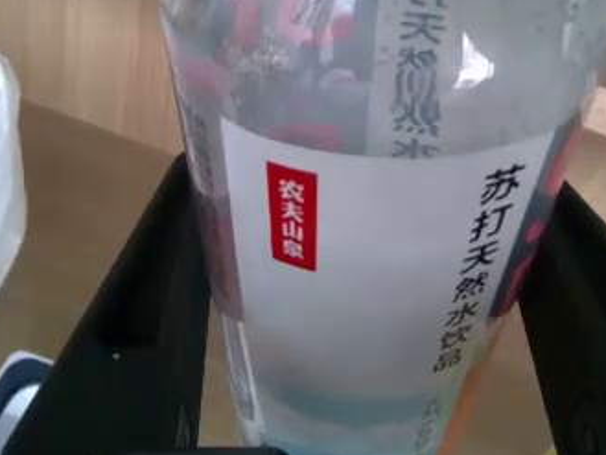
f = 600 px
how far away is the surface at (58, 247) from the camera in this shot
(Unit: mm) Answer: That's 457 mm.
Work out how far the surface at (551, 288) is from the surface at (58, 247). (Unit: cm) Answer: Roughly 42.7 cm in a straight line.
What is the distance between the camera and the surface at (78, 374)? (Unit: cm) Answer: 7.3 cm or so.
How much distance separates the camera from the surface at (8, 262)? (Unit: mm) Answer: About 339 mm from the camera.
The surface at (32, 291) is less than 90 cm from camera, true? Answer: yes
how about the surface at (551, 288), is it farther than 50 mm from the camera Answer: yes
